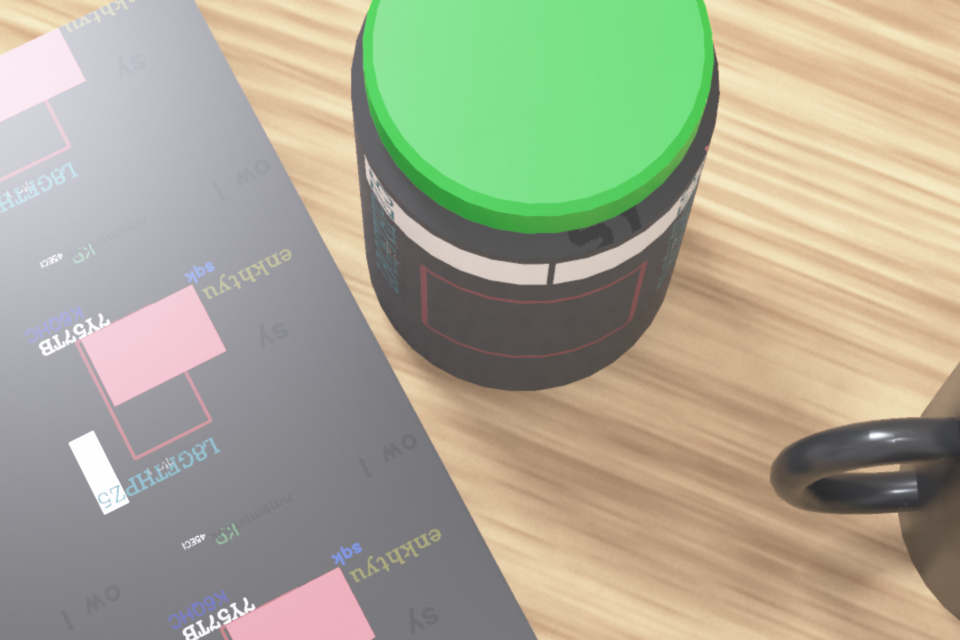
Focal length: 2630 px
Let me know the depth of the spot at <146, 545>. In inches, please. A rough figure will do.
Approximately 24 inches
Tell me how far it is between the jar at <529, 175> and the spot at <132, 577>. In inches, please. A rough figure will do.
Approximately 6 inches
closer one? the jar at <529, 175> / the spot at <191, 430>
The jar at <529, 175>
